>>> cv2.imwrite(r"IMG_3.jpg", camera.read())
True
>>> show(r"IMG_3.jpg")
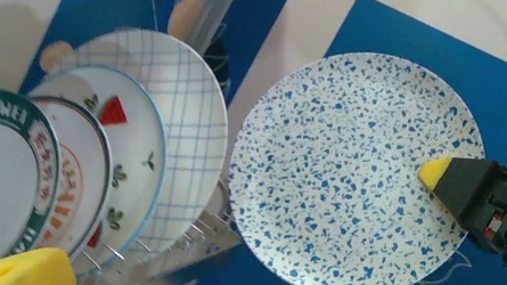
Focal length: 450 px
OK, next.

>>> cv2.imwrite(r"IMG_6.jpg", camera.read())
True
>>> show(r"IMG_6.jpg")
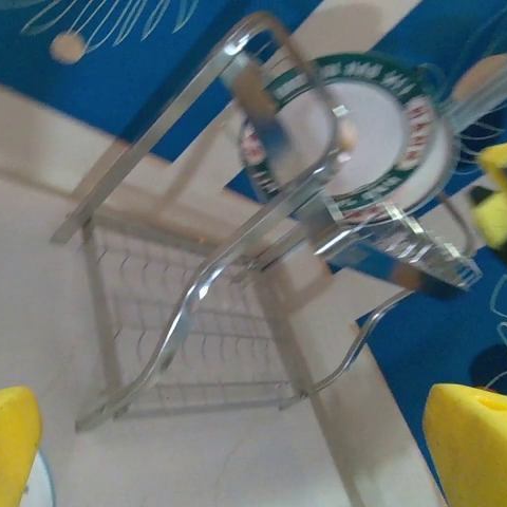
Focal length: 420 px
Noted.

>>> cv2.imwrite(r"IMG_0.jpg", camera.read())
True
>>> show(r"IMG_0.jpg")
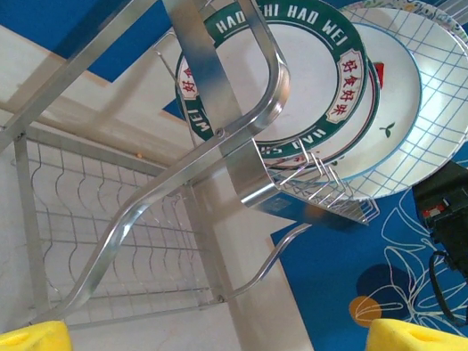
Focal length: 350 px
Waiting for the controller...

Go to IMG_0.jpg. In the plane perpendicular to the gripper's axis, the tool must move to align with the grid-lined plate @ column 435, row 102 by 0.248 m right and 0.010 m up.
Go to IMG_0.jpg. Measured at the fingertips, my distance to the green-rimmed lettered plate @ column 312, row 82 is 0.296 m.
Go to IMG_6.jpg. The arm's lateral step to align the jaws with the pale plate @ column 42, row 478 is 0.179 m left.
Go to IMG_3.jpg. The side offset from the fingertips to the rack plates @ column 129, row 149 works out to 0.155 m left.
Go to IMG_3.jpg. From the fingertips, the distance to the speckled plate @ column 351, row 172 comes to 0.356 m.
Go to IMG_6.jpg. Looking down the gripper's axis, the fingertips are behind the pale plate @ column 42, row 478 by 0.194 m.
